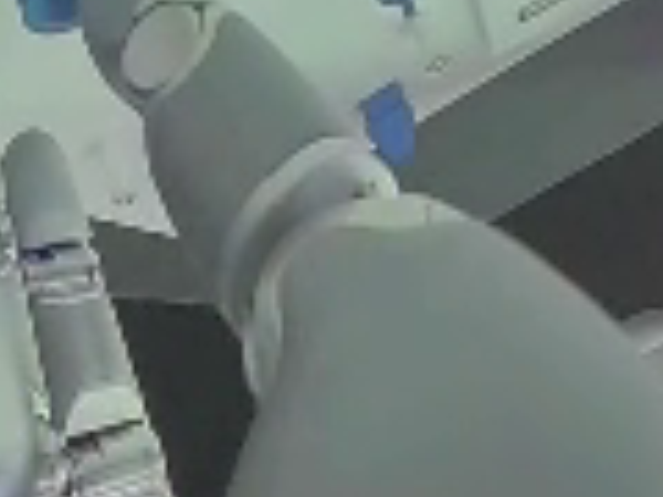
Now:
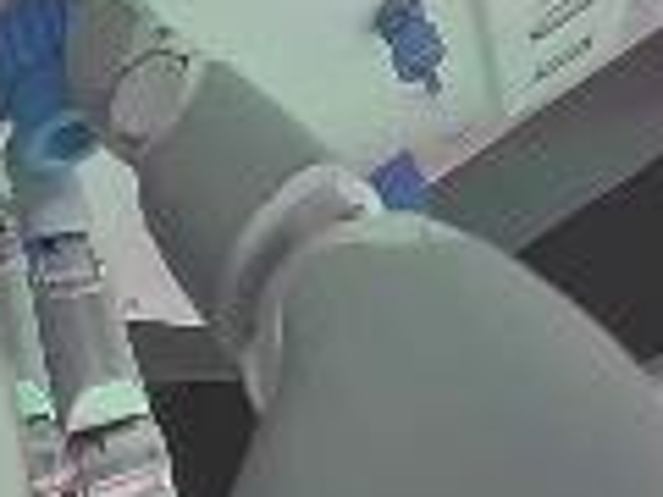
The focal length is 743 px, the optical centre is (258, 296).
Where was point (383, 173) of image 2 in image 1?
[373, 103]
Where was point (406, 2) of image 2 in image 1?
out of view
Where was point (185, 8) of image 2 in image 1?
out of view
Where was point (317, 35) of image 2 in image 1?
out of view
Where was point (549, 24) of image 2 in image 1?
out of view
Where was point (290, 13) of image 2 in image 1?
out of view
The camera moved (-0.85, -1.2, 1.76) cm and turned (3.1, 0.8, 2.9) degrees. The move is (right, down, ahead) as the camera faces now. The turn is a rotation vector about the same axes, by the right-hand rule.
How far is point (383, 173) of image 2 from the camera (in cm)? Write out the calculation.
Same point in image 1: (373, 103)
Lens distortion: too large to triangulate
Depth by eye ≈ 28.2 cm
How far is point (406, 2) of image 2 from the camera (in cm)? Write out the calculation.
Same point in image 1: out of view, so can't triangulate
Depth by eye ≈ 18.0 cm
